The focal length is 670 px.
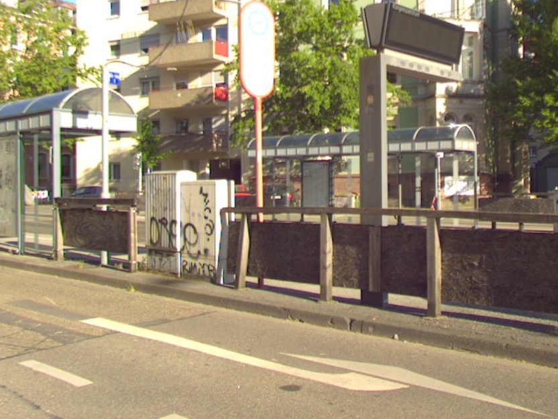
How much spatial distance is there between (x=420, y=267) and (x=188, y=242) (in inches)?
146

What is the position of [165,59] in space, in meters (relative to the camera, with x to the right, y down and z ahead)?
(-7.09, -9.17, 42.19)

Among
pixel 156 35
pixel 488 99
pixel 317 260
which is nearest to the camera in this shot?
pixel 317 260

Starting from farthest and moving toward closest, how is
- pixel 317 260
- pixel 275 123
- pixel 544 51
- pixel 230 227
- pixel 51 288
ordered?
1. pixel 275 123
2. pixel 544 51
3. pixel 51 288
4. pixel 230 227
5. pixel 317 260

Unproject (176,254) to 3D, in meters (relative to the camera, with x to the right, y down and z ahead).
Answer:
(-1.40, 0.59, 9.46)

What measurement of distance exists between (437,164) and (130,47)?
3121cm

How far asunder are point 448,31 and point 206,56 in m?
34.1

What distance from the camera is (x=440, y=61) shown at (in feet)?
25.9

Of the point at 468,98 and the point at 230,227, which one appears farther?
the point at 468,98

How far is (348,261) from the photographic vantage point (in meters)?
7.23

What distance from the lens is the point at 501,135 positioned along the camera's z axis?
3201 centimetres

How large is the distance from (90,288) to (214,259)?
1938mm

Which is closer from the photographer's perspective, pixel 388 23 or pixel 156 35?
pixel 388 23

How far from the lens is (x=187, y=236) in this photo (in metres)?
9.26

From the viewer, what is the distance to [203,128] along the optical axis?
4312cm

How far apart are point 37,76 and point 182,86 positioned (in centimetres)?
961

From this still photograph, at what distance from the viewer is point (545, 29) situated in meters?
32.4

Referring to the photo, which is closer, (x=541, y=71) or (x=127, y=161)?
(x=541, y=71)

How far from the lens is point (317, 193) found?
23.1m

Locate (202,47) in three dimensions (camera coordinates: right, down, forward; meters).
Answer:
(-4.61, -9.59, 40.67)

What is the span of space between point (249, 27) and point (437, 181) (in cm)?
1287

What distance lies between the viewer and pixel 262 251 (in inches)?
327

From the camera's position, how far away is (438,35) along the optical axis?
25.1 ft
